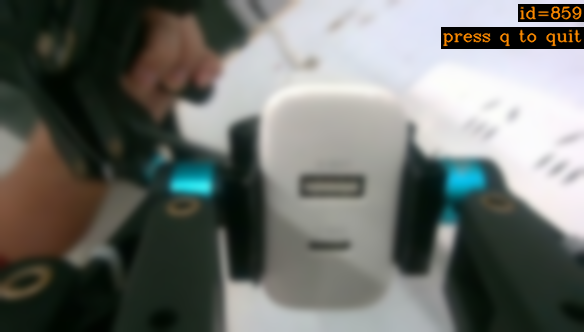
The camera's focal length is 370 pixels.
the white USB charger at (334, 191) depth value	9.3 cm
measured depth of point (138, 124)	15.5 cm
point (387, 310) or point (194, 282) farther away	point (387, 310)
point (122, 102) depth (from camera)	16.3 cm
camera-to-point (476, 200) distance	7.7 cm
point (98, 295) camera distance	6.6 cm
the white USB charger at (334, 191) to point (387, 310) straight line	12.1 cm
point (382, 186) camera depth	9.2 cm
